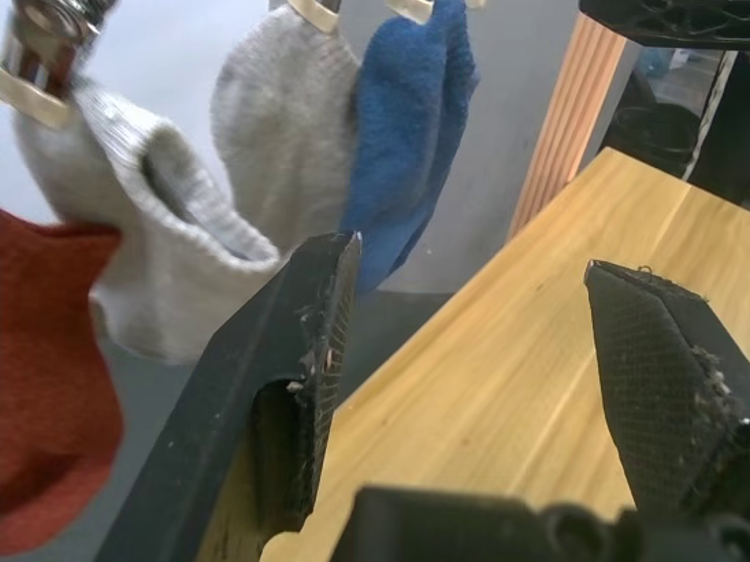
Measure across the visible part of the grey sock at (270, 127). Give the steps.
Physical size ≈ 6.5 cm
Endpoints: (213, 125), (355, 131)
Apparent size = √((355 − 213)² + (131 − 125)²) = 142 px
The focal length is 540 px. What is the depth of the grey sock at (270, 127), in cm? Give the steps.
Depth = focal length × physical size ÷ apparent size = 540 × 6.5 ÷ 142 = 24.7 cm
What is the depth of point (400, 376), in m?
0.35
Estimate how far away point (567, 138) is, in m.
0.54
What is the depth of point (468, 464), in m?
0.31
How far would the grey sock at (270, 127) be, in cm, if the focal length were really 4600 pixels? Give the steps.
Depth = focal length × physical size ÷ apparent size = 4600 × 6.5 ÷ 142 = 210.6 cm
